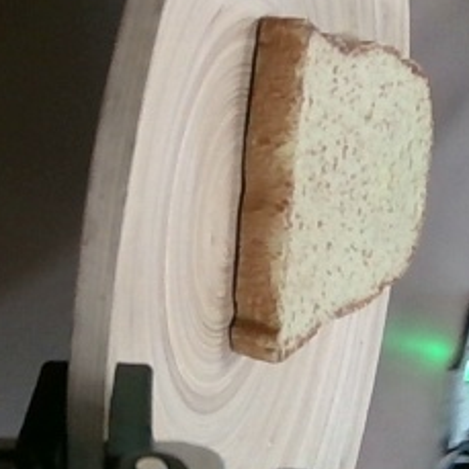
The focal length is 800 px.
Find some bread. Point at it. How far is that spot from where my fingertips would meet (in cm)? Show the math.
Where the fingertips would meet: at (93, 440), depth ≈ 16.4 cm
Bread: at (338, 115), depth ≈ 26.8 cm
Forward = object depth - fingertip depth = 26.8 - 16.4 = 10.4 cm
Right of the fingertips ≈ 7.6 cm
Down from the fingertips ≈ -7.0 cm
Straight-line distance = √(forward² + right² + down²) = √(10.4² + 7.6² + (-7.0)²) = 14.7 cm
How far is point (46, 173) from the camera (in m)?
0.282
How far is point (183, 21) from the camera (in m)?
0.200
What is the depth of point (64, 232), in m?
0.297
